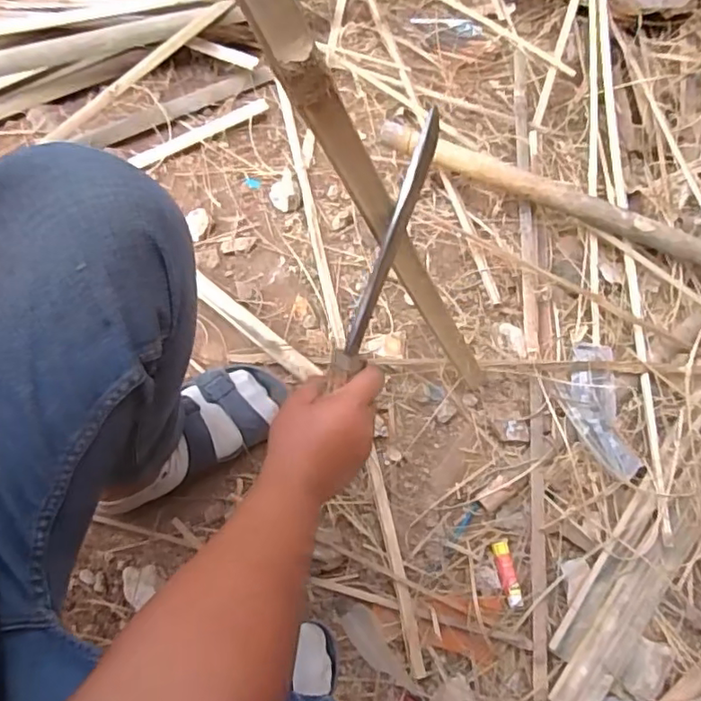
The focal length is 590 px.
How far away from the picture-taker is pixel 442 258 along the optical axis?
86.1cm

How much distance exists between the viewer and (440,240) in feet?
2.81

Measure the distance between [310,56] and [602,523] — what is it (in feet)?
2.09

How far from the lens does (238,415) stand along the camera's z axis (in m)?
0.71

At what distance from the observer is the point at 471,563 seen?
0.70 metres

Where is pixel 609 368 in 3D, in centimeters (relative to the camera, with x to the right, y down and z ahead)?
(34.0, 2.4, 76.9)

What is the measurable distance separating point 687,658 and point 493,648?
223mm

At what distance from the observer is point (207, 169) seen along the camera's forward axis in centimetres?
88.0

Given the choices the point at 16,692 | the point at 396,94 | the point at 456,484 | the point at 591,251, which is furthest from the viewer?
the point at 396,94

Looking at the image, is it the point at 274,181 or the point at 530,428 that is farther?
the point at 274,181

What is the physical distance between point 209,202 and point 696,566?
0.82m

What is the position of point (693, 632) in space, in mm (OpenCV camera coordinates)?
(410, 337, 701)

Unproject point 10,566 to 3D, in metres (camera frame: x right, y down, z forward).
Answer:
(-0.226, 0.144, 0.390)

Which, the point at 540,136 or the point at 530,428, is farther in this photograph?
the point at 540,136

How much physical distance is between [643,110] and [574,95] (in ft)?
0.35

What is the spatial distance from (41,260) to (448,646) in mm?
602

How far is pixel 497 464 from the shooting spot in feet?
2.49

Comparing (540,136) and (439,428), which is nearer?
(439,428)

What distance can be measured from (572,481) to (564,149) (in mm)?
511

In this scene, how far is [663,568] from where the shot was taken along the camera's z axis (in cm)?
69.8

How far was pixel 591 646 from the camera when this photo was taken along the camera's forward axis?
0.67 m

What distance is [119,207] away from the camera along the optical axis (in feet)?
1.19

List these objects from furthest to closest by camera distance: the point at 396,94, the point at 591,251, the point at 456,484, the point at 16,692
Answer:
the point at 396,94
the point at 591,251
the point at 456,484
the point at 16,692
